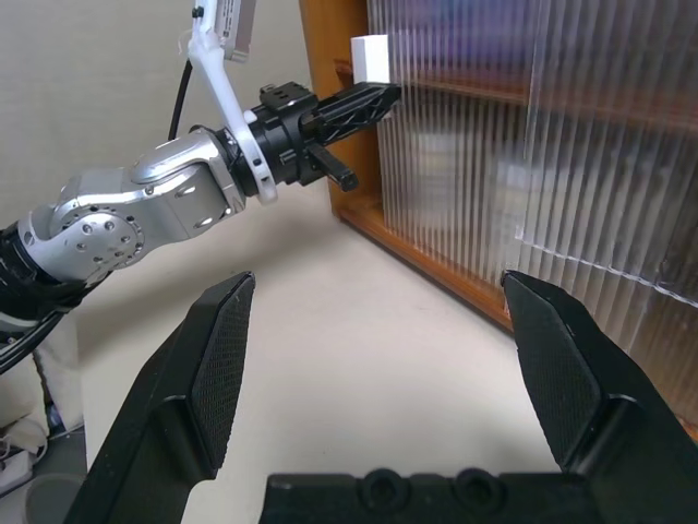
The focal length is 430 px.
**Question:** Work out how far the point at (534,202) is from the camera's viewpoint.
**Answer:** 8.9 inches

**Question:** Work out how far the point at (151,374) is from the camera's viewpoint.
**Answer:** 2.8 inches

**Question:** Work out how far the point at (423,102) is from the camera's viewpoint.
**Answer:** 10.9 inches

**Question:** Work out how far the point at (478,178) is from the camera's viewpoint.
**Answer:** 10.6 inches

**Question:** Work out how far the point at (272,271) is from the camera's viewpoint.
**Answer:** 15.5 inches

**Question:** Work out how far the point at (538,245) is from the camera's viewpoint.
**Answer:** 9.3 inches

**Question:** How far away does the point at (581,355) sit from the point where this was shot?
**Answer:** 2.9 inches

**Question:** How far is it from the point at (478,178) over to the point at (272,271)?
**Answer:** 8.0 inches

